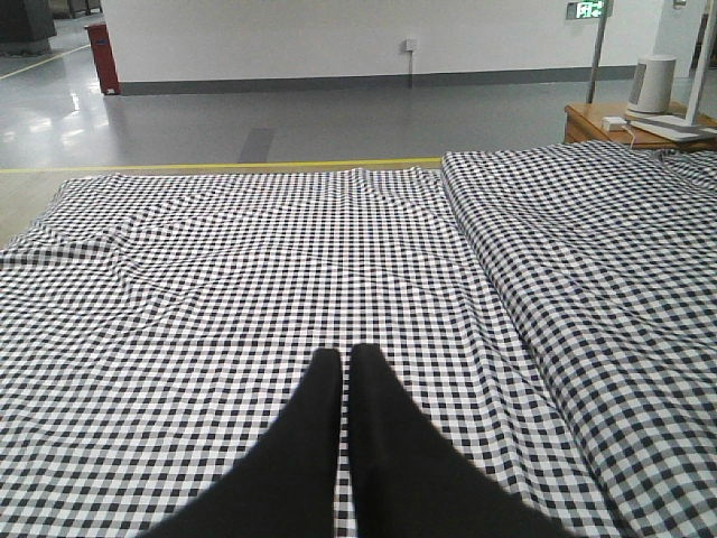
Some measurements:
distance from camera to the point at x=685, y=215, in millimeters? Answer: ~1009 mm
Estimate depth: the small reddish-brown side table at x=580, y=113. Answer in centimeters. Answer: ~195.5 cm
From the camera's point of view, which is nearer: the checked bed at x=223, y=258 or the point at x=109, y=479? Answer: the point at x=109, y=479
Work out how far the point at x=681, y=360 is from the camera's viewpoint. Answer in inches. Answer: ~26.5 in
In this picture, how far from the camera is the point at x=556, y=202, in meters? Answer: ~1.138 m
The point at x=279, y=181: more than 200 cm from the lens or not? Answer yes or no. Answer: no
